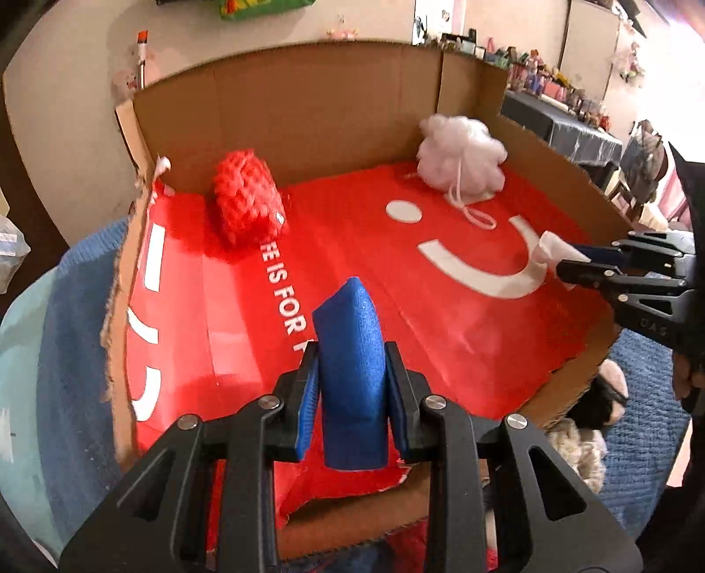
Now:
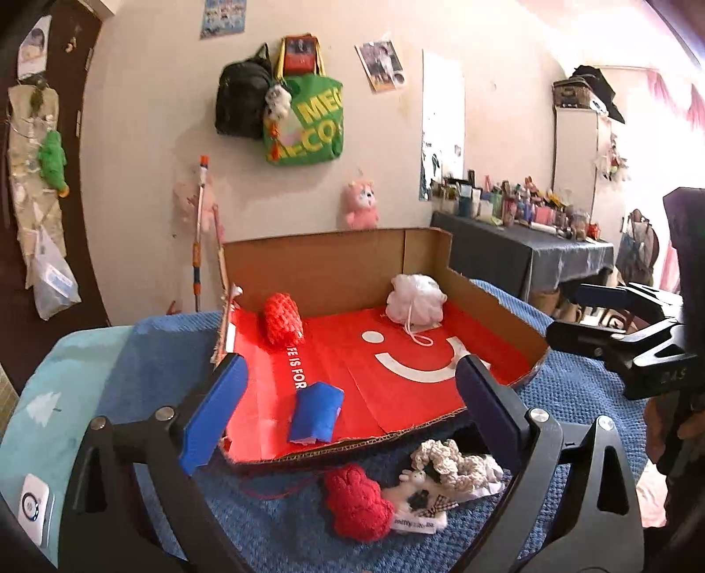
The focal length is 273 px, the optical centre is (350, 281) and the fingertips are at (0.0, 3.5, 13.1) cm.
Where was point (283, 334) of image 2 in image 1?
[248, 224]
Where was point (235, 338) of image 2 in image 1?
[164, 250]
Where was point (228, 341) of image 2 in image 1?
[151, 258]
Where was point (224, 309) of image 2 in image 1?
[138, 203]
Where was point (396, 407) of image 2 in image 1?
[475, 355]
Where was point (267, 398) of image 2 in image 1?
[233, 360]
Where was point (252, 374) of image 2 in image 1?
[200, 313]
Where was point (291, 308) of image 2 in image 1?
[258, 173]
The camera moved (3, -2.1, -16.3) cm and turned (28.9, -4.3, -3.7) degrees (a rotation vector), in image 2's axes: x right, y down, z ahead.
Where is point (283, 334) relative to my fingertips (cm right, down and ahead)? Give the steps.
Match in image 1: (248, 224)
Lens distortion: too large to triangulate
Depth by eye ~ 34.6 cm
Right of the camera ~ -8.8 cm
Down from the camera ~ 6.9 cm
Offset = (right, down, depth) - fingertips = (-8.8, 6.9, 34.6) - (0.0, 3.5, 13.1) = (-8.8, 3.4, 21.5) cm
Is that point where the fingertips would close? no
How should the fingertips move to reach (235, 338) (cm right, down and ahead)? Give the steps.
Match in image 1: (164, 250)
Lens distortion: too large to triangulate
Depth by eye ~ 31.3 cm
Right of the camera ~ -14.3 cm
Down from the camera ~ 7.1 cm
Offset = (right, down, depth) - fingertips = (-14.3, 7.1, 31.3) - (0.0, 3.5, 13.1) = (-14.3, 3.6, 18.2) cm
Is that point where the fingertips would close? no
